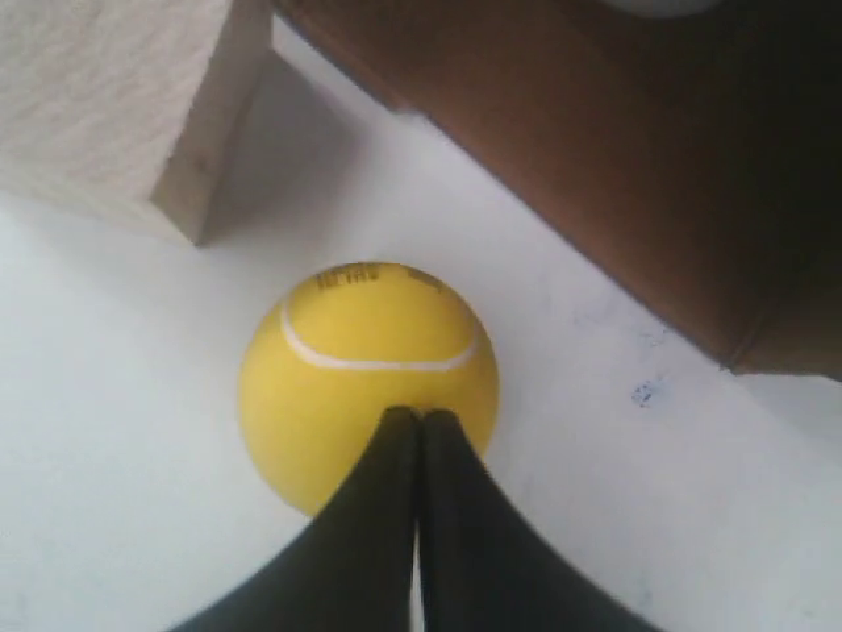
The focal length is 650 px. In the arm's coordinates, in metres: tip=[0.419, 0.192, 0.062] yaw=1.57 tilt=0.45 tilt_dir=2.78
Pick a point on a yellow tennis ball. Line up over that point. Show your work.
Yellow tennis ball: pixel (366, 339)
Spot straight below the gripper: (380, 422)
Offset right in the picture ~ -0.009 m
Offset up in the picture ~ 0.022 m
Picture right, in the arm's axes = (cos(yaw), sin(yaw)) = (cos(1.57), sin(1.57)) = (0.001, 1.000)
Picture up, in the arm's axes = (-sin(yaw), cos(yaw)) = (-1.000, 0.001)
Move = offset right * picture right + offset up * picture up = -0.009 * (0.001, 1.000) + 0.022 * (-1.000, 0.001) = (-0.022, -0.009) m
New position = tip + move = (0.419, 0.192) + (-0.022, -0.009) = (0.397, 0.183) m
Distance to move = sqrt((-0.022)**2 + (-0.009)**2) = 0.024 m
Already lined up (within 0.02 m)? 0.024 >= 0.02, so no
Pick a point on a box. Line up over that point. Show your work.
Box: pixel (674, 144)
Spot straight below the gripper: (380, 422)
Offset right in the picture ~ 0.081 m
Offset up in the picture ~ 0.077 m
Picture right, in the arm's axes = (cos(yaw), sin(yaw)) = (cos(1.57), sin(1.57)) = (0.001, 1.000)
Picture up, in the arm's axes = (-sin(yaw), cos(yaw)) = (-1.000, 0.001)
Move = offset right * picture right + offset up * picture up = 0.081 * (0.001, 1.000) + 0.077 * (-1.000, 0.001) = (-0.077, 0.081) m
New position = tip + move = (0.419, 0.192) + (-0.077, 0.081) = (0.342, 0.273) m
Distance to move = sqrt((-0.077)**2 + 0.081**2) = 0.112 m
Already lined up (within 0.02 m)? 0.112 >= 0.02, so no
